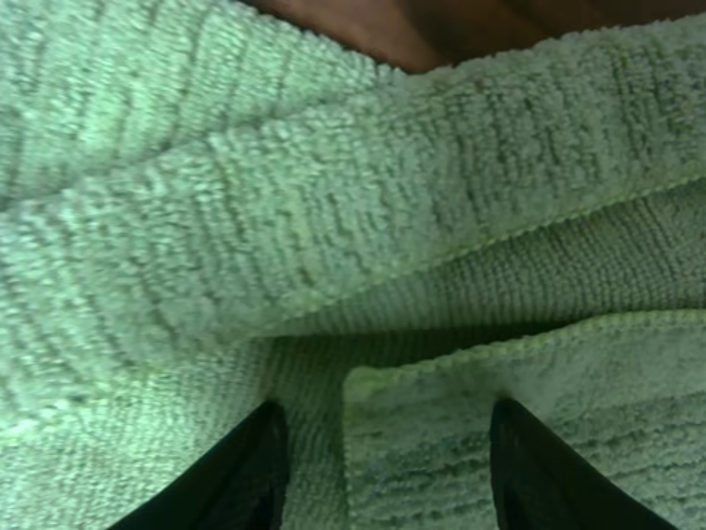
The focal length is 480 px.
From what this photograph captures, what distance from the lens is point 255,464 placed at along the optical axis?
0.08m

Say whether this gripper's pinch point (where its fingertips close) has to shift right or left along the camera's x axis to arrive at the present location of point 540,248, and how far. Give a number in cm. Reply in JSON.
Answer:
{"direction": "right", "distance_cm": 3.8}

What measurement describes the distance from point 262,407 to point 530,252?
0.07 m

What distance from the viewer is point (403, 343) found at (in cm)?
11.0

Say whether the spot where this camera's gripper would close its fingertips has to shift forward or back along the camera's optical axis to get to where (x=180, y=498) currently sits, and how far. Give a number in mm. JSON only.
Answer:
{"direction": "back", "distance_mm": 34}

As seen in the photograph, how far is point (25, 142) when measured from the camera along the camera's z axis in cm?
8.5

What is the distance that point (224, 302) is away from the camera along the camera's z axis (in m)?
0.10

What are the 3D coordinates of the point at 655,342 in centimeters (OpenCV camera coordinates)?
(6.8, 1.7, 10.3)

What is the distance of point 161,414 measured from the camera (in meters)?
0.10

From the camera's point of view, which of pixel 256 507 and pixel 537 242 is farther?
pixel 537 242

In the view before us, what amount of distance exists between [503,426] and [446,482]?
0.03 metres

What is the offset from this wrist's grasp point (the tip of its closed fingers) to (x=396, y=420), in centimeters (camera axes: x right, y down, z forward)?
(0.4, 0.0, 1.1)

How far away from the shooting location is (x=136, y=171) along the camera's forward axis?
0.09 m

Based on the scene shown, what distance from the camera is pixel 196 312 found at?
9.6cm

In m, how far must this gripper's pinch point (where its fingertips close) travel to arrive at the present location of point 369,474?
0.02

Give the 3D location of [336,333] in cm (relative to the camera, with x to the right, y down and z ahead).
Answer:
(-0.4, 1.6, 11.0)

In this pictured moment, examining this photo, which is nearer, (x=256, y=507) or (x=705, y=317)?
(x=256, y=507)

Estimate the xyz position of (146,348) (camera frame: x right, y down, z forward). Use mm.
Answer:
(-40, 16, 95)

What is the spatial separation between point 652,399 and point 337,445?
0.08m

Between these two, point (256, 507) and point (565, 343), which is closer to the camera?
point (256, 507)

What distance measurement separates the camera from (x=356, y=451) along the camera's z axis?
10.6 centimetres

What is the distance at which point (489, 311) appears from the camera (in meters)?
0.11

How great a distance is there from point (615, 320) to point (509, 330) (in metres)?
0.02

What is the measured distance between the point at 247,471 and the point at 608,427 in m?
0.09

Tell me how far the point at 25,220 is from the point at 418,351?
0.08 meters
